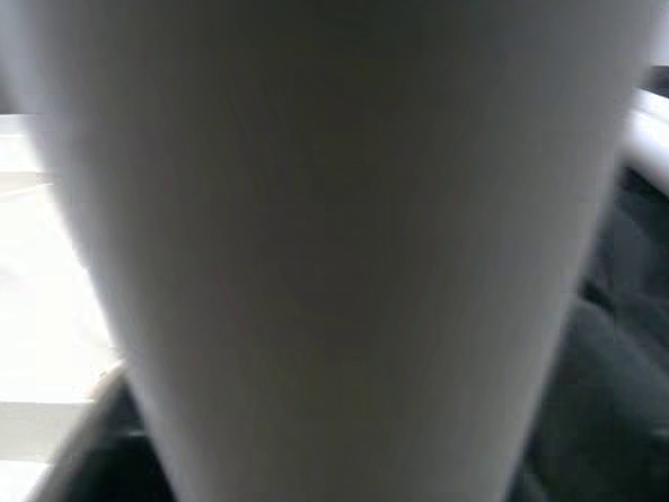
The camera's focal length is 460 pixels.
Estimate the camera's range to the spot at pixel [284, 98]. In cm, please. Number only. 3.8
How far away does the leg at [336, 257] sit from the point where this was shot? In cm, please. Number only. 4.4
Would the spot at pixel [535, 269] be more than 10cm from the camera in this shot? nope
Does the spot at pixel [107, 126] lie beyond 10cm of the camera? nope
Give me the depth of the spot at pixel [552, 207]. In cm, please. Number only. 5.2
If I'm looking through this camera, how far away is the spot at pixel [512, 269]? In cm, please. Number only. 5.3
